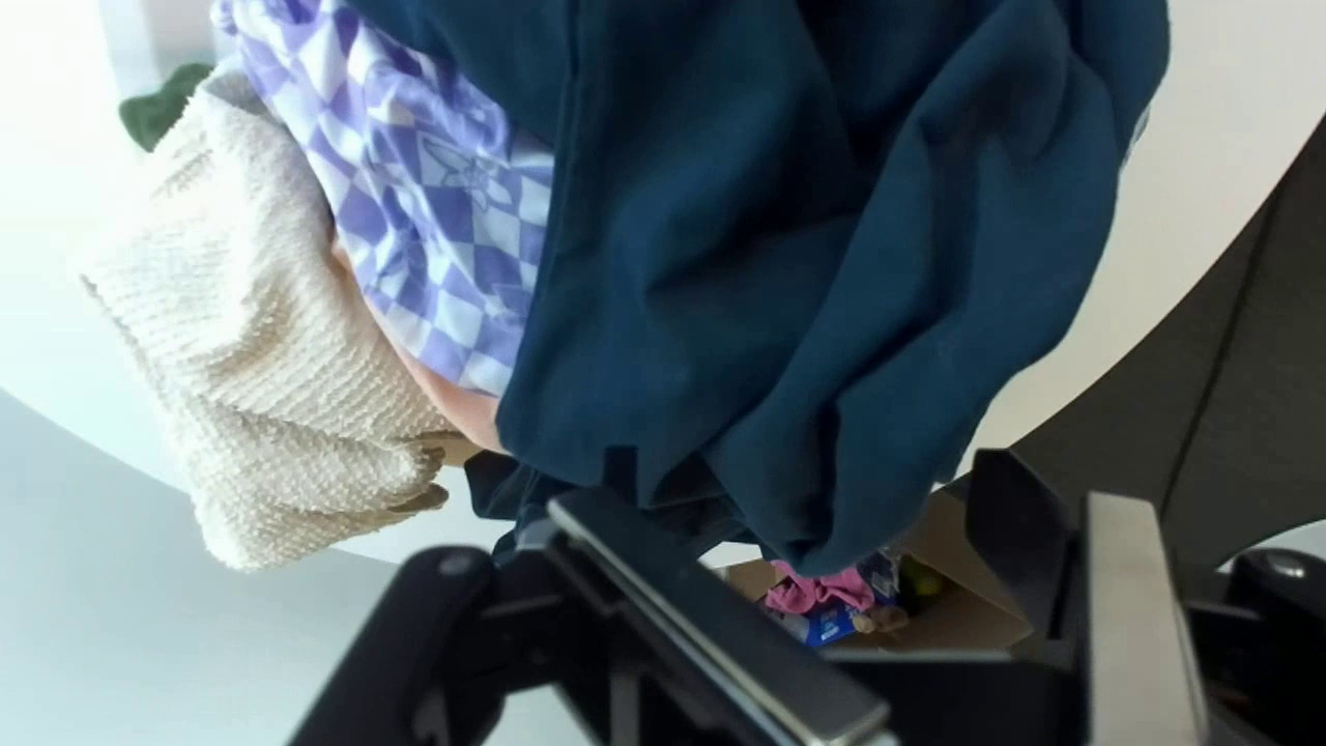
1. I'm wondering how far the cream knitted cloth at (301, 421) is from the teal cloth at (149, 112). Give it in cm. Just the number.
12.8
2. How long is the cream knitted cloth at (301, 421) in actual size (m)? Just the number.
0.165
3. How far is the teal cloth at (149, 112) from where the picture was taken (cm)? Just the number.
28.0
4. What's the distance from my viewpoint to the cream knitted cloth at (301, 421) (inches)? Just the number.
10.8
